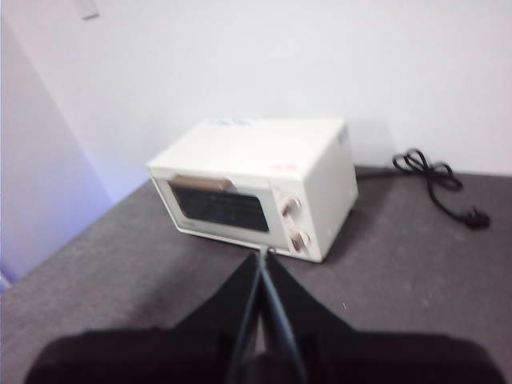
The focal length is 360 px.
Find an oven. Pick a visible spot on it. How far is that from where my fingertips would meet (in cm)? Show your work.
Where the fingertips would meet: at (262, 260), depth ≈ 13.4 cm
Oven: at (256, 184), depth ≈ 59.5 cm
Ahead = object depth − fingertip depth = 59.5 − 13.4 = 46.1 cm
Right of the fingertips ≈ -1.0 cm
Down from the fingertips ≈ -3.7 cm
Straight-line distance = √(ahead² + right² + down²) = √(46.1² + (-1.0)² + (-3.7)²) = 46.3 cm
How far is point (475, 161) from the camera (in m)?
0.740
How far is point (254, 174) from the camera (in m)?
0.587
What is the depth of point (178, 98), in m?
1.045
